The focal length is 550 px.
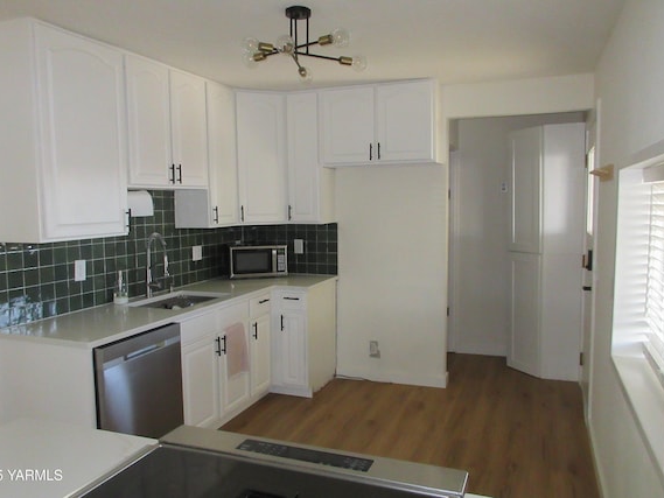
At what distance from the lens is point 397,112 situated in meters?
4.06

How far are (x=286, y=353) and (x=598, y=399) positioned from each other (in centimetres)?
220

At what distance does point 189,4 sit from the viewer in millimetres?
2424

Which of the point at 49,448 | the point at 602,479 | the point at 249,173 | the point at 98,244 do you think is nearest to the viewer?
the point at 49,448

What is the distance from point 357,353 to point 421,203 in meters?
1.42

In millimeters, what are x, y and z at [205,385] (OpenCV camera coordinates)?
(-799, 866, 3505)

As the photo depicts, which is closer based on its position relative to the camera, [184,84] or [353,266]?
[184,84]

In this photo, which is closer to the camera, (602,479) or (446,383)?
(602,479)

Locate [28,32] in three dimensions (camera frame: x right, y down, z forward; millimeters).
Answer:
(-1437, -1028, 2620)

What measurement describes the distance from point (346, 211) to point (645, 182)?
2.72m

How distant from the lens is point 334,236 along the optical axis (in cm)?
476

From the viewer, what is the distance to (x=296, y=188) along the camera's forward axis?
4.47 meters

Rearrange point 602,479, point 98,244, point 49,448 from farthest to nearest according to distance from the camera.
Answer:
1. point 98,244
2. point 602,479
3. point 49,448

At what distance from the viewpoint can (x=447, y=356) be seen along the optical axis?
17.5ft

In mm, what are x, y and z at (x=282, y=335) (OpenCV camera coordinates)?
(-381, 671, 4294)

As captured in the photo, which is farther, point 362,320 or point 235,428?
point 362,320

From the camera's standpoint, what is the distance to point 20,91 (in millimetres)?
2671

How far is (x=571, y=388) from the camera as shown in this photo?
14.5 feet

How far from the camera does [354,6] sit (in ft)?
8.12

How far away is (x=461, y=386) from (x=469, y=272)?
129 centimetres

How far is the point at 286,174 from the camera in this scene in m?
4.48

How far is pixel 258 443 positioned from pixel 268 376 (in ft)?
9.94

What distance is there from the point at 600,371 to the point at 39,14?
11.1ft
